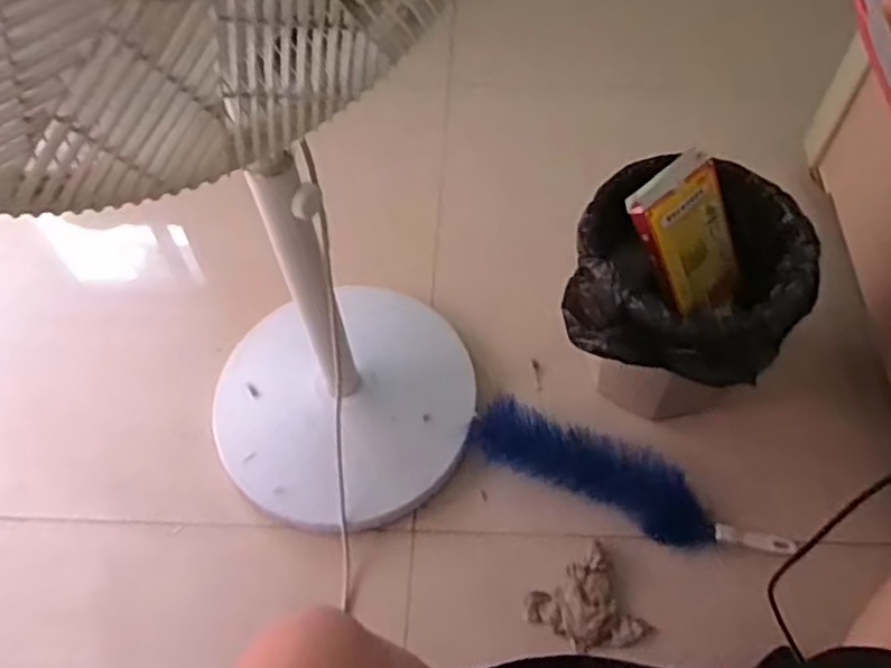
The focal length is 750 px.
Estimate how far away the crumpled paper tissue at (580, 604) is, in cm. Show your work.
Opposite edges: (571, 561), (626, 648)
Actual size ≈ 12.0 cm
Size in pixels = √((626 - 571)² + (648 - 561)²) = 103 px
Depth = focal length × actual size / size in pixels = 750 × 12.0 / 103 = 87.4 cm
